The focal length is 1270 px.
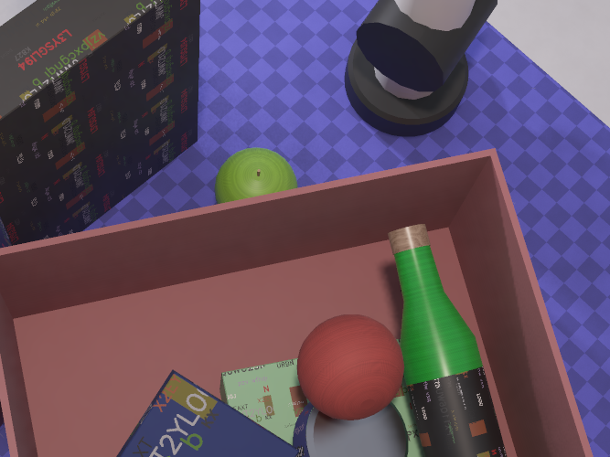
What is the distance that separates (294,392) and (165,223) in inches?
6.94

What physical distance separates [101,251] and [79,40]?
18.9 centimetres

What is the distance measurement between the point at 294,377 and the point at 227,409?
0.314ft

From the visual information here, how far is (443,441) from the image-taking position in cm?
93.9

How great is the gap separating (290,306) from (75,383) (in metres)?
0.19

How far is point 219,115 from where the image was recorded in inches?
45.54

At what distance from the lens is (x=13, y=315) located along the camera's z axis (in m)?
1.07

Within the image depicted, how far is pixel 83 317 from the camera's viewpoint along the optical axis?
1081 mm

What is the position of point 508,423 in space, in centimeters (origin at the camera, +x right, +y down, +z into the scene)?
(17.3, 16.5, 107.8)

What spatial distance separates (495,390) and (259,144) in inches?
11.91

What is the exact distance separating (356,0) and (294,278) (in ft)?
0.93

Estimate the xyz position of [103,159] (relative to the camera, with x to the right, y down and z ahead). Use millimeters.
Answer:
(-160, -55, 1011)

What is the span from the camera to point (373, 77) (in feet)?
3.75

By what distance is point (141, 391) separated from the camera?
106.4 centimetres

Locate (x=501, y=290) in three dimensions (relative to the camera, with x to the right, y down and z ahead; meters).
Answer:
(0.158, 0.050, 1.022)

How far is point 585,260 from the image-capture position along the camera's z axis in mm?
1142

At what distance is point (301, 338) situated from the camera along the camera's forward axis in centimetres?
109.2

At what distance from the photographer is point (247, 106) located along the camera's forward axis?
3.813 ft
